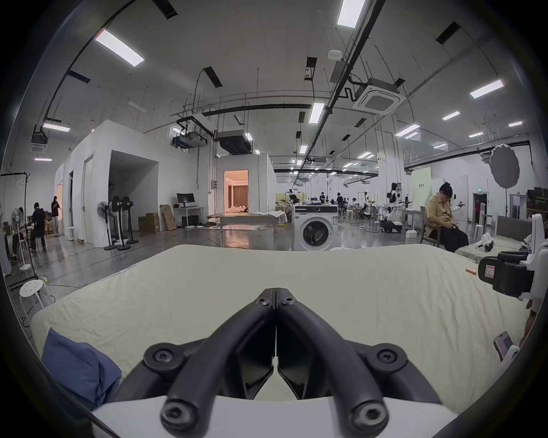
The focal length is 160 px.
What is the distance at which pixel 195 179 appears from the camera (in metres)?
6.072

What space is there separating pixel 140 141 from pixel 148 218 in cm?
235.9

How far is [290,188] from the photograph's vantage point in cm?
798.9

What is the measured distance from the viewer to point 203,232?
15.556 ft

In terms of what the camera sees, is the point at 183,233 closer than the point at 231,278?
No

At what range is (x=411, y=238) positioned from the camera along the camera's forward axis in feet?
10.756

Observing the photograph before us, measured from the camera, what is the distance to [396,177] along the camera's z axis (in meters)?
5.610

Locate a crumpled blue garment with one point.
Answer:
[79,367]

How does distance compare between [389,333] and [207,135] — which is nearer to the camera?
[389,333]

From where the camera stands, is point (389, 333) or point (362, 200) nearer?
point (389, 333)

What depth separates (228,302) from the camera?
0.440 metres

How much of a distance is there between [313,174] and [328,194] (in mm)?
1251

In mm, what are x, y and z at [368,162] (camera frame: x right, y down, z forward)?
(5291, -3232, 7748)

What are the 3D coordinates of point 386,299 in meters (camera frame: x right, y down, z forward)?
(0.366, 0.262, 0.406)

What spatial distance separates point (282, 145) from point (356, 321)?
31.365 feet

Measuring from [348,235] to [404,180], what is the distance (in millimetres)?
4594

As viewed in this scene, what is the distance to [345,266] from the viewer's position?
71.5cm

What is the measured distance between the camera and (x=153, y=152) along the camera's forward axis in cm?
384.9
